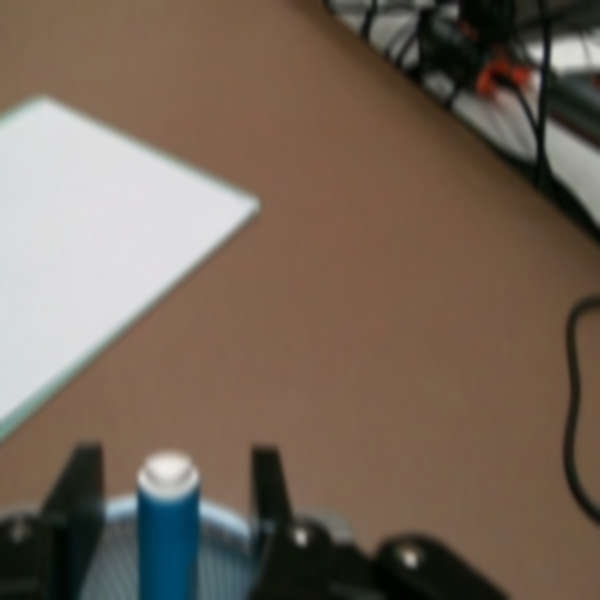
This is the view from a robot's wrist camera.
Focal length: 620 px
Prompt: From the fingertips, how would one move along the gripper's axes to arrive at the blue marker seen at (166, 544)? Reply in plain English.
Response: Looks like 0.002 meters to the left, 0.003 meters down and 0.023 meters back.

